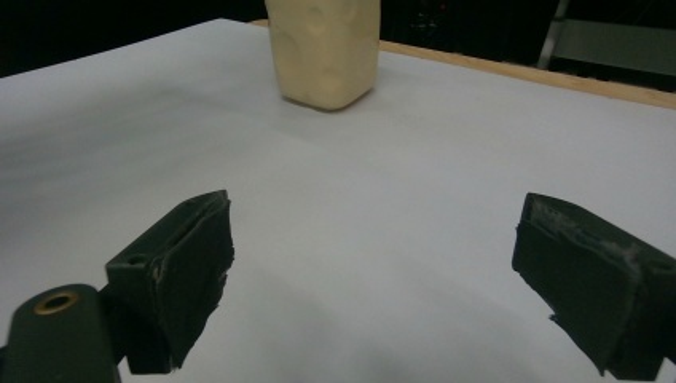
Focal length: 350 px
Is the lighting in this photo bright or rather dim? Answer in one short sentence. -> The lighting is rather dim, with a very dark background.
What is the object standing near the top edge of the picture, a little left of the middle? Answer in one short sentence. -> It is a cream-coloured, cup-like object with round dimples on its sides, and its top is cut off by the edge of the photo.
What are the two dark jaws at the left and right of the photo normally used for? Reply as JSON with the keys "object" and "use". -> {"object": "gripper jaws", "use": "grasping and holding objects"}
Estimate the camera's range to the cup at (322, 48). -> 28.5 cm.
